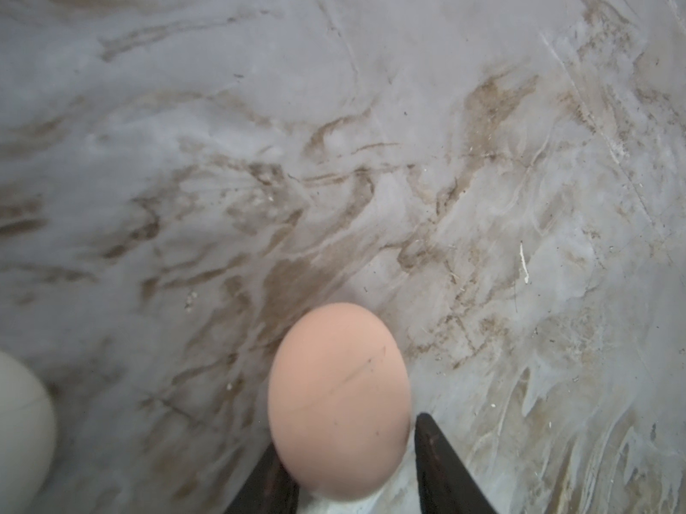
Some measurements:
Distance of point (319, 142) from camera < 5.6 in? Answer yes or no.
yes
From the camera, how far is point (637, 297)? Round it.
7 in
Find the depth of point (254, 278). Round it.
4 in
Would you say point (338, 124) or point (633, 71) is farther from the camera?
point (633, 71)
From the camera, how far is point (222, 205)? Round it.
4 in
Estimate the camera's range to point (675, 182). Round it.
8 in
